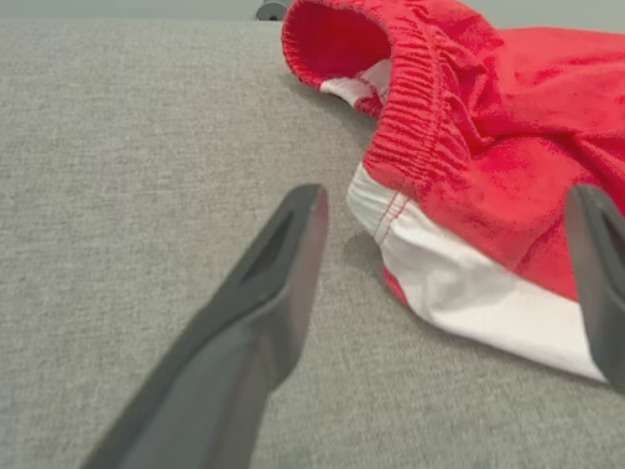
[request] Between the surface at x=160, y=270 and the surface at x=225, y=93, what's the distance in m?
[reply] 0.104 m.
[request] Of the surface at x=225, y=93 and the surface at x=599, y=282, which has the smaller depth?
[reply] The surface at x=599, y=282.
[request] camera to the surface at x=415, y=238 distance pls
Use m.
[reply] 0.170 m.
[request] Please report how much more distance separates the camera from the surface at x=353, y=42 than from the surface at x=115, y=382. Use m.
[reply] 0.086 m.
